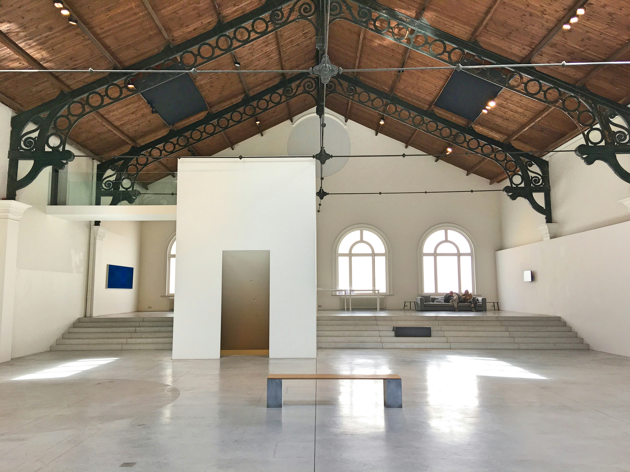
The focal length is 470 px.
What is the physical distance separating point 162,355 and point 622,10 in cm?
1009

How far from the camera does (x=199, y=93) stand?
11.8 meters

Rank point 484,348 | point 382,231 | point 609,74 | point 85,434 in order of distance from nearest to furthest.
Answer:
point 85,434 < point 609,74 < point 484,348 < point 382,231

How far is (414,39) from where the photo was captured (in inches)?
380

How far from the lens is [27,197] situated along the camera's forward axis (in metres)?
9.87

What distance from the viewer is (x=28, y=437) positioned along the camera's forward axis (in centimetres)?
411

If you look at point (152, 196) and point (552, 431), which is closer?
point (552, 431)

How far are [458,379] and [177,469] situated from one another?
15.4ft

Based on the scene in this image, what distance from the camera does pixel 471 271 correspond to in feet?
54.3

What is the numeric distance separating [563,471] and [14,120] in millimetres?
10378

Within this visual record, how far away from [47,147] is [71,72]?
9.84 feet

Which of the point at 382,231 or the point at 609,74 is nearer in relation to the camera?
the point at 609,74

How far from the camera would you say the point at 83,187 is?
1089 cm

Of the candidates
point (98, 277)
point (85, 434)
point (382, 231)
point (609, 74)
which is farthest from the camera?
point (382, 231)

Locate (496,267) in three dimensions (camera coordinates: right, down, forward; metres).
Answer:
(6.27, 1.10, 16.41)

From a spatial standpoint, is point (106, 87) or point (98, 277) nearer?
point (106, 87)

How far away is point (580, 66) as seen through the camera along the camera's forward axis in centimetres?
888

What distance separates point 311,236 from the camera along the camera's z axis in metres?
9.19

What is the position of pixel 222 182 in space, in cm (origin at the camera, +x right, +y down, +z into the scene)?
(-182, -104, 933)

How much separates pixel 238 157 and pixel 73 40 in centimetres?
345

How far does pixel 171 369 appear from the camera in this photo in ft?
25.7

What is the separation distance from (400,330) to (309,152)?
7.08 m

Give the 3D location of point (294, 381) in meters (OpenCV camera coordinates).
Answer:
(-0.29, 2.07, 6.73)
